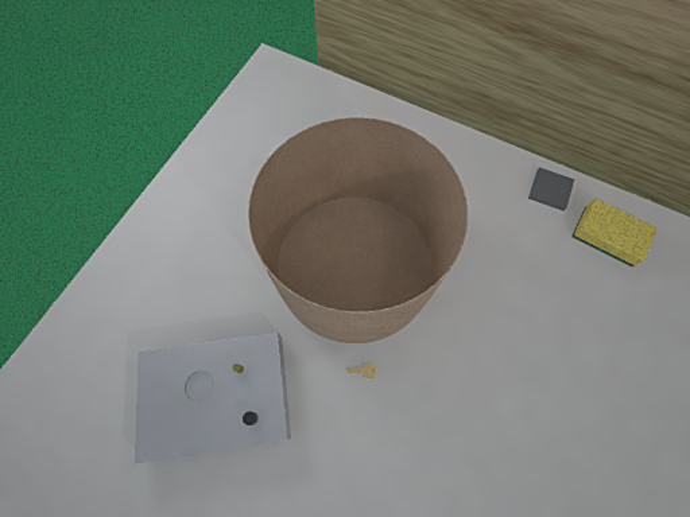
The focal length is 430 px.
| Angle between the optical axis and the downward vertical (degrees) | 21 |
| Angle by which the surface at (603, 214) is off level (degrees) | 0 |
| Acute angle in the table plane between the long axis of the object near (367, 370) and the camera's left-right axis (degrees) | 4 |
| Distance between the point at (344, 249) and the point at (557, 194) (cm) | 33.7 |
